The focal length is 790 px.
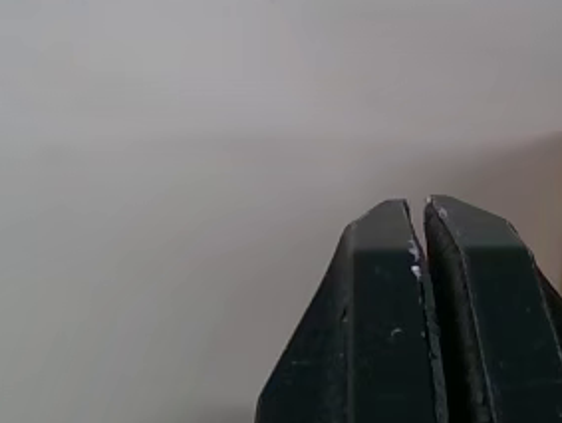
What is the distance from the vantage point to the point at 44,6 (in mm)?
162

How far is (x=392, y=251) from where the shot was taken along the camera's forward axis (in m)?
0.075

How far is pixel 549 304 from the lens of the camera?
0.069 m

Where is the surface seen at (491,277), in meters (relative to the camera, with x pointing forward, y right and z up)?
(0.071, 0.019, -0.006)

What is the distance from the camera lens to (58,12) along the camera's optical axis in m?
0.161

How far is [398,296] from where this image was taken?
0.227ft

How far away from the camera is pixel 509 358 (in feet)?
0.207

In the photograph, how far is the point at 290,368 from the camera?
0.219 ft

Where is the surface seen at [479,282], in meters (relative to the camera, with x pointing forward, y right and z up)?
(0.070, 0.018, -0.006)

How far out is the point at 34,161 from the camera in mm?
142

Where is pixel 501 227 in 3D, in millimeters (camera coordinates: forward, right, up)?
(79, 23, -2)

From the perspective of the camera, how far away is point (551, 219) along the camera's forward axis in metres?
0.139

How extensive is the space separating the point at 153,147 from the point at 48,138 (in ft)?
0.063
